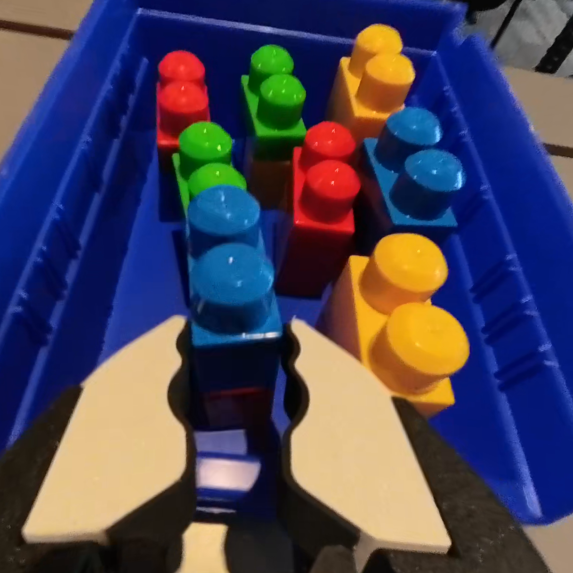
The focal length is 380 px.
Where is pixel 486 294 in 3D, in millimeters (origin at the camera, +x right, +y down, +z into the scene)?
(93, 7, 196)

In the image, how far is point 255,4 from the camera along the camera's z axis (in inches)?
10.70

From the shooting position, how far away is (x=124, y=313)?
0.705 feet

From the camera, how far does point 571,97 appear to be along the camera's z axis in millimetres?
568

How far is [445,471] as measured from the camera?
72 millimetres

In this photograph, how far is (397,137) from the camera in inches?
7.85

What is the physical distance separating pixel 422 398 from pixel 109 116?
0.213m

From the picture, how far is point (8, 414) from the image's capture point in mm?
116

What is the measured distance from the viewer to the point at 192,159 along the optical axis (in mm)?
194

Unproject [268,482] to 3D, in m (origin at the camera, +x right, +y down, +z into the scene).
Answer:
(-0.007, 0.071, 0.128)

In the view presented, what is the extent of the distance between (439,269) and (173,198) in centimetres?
20.2

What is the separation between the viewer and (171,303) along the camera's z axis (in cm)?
22.6

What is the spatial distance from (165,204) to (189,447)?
0.235 metres
